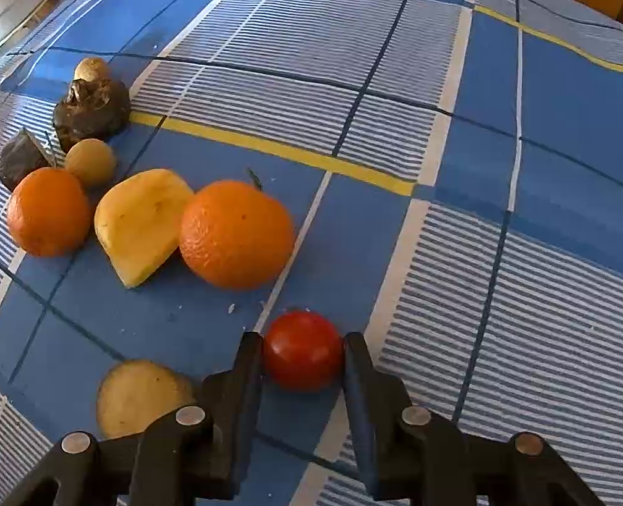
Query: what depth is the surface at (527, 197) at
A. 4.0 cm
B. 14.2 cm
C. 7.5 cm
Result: B
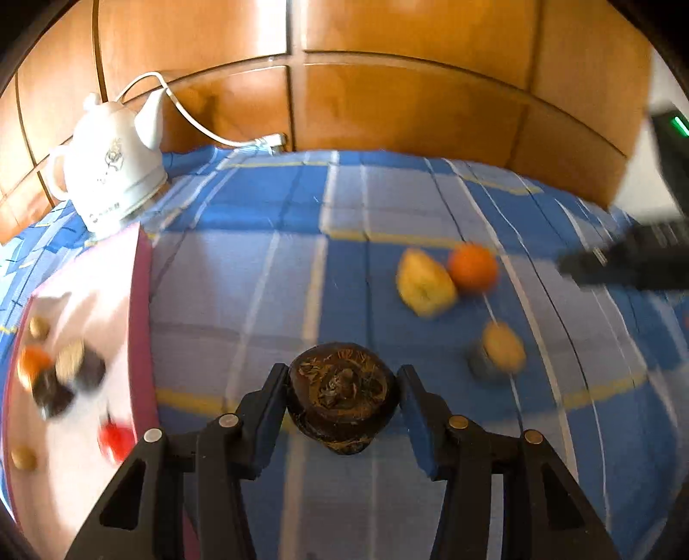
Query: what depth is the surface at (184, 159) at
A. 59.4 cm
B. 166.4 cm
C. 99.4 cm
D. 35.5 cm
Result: D
